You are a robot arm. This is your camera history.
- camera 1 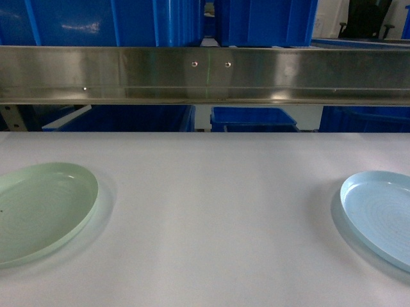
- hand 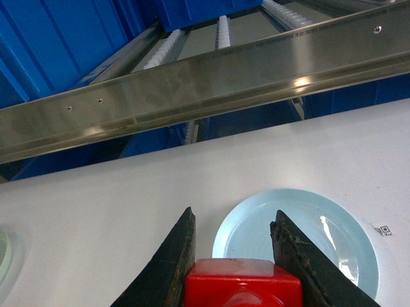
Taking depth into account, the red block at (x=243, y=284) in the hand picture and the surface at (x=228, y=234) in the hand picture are twenty-nine centimetres apart.
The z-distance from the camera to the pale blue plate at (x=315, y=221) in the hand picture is thirty-four centimetres.
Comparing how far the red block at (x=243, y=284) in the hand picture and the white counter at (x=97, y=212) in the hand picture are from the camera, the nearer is the red block.
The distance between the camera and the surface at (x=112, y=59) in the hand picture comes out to fifty-six centimetres.
